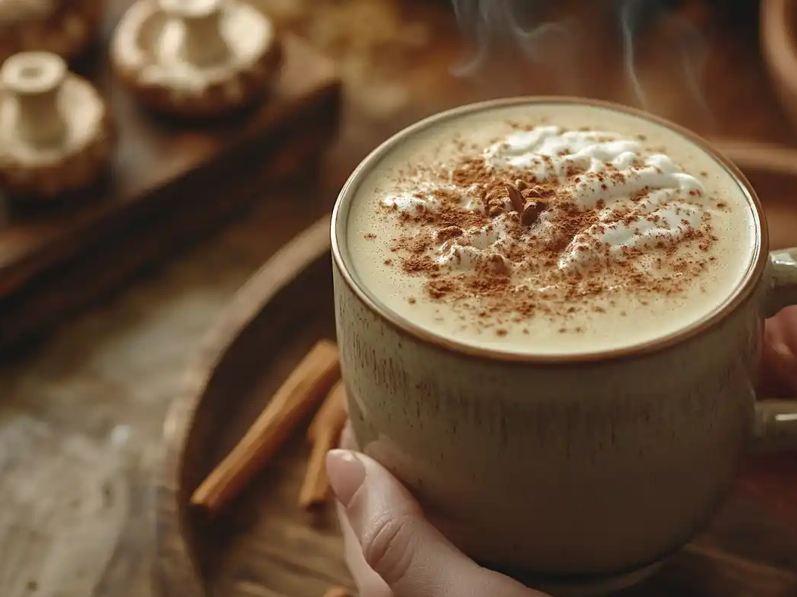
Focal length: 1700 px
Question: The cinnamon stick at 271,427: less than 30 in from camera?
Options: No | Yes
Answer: Yes

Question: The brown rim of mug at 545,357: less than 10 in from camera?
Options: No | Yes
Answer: No

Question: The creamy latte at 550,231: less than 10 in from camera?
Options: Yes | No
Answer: No

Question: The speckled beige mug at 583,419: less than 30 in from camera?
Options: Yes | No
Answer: Yes

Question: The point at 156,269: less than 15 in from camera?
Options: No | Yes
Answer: No

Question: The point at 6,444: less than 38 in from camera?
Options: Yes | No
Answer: Yes

